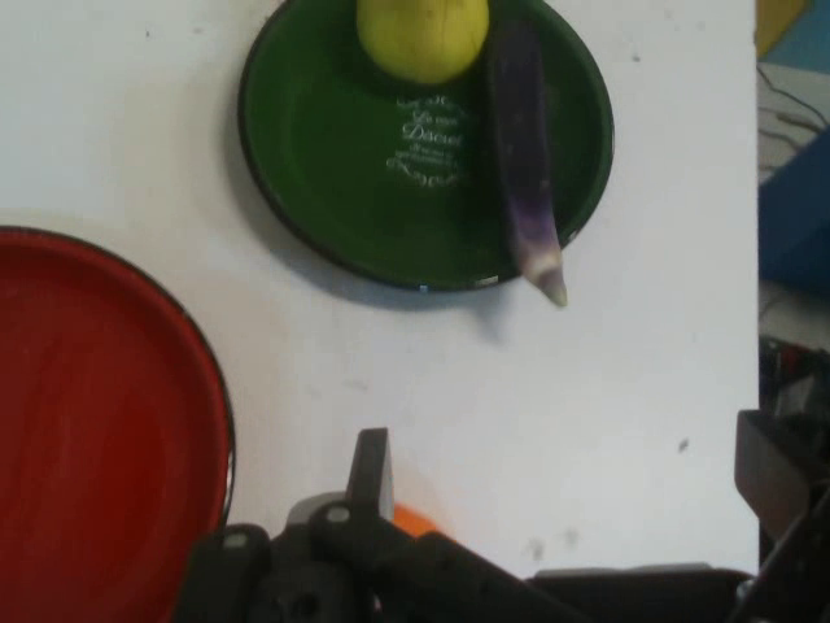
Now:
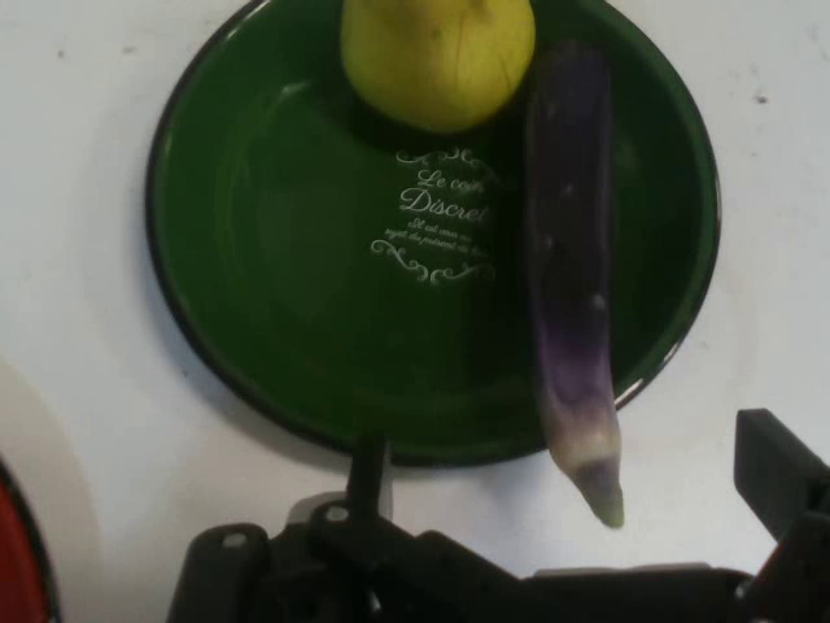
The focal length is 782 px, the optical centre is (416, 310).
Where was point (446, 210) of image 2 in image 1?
[434, 138]
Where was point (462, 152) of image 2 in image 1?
[441, 98]
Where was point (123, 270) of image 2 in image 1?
[217, 184]
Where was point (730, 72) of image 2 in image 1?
[616, 41]
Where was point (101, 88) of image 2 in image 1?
[183, 58]
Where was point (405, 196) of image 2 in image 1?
[405, 129]
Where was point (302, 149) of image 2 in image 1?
[332, 98]
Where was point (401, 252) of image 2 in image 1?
[407, 166]
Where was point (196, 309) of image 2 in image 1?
[283, 201]
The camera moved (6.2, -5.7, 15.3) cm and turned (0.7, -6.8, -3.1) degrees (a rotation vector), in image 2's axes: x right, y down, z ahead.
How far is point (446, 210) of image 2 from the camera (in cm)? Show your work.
In image 1: (434, 138)
Lens distortion: small
Corrected for the turn = (434, 138) rotated by (-0.7, 6.8, 3.1) degrees = (536, 150)
Shift in x = 536 - 446 = 90 px
Pixels from centre = 536 - 416 = 120 px
Depth = (focal length * move right - pixels from centre * move ahead) / shift = (782 * 6.2 - 120 * 15.3) / 90 = (4848.4 - 1836) / 90 = 3012.4 / 90 = 33.5 cm
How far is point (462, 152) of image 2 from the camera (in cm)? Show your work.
In image 1: (441, 98)
Lens distortion: small
Corrected for the turn = (441, 98) rotated by (-0.7, 6.8, 3.1) degrees = (546, 110)
Shift in x = 546 - 462 = 84 px
Pixels from centre = 546 - 416 = 130 px
Depth = (focal length * move right - pixels from centre * move ahead) / shift = (782 * 6.2 - 130 * 15.3) / 84 = (4848.4 - 1989) / 84 = 2859.4 / 84 = 34.0 cm
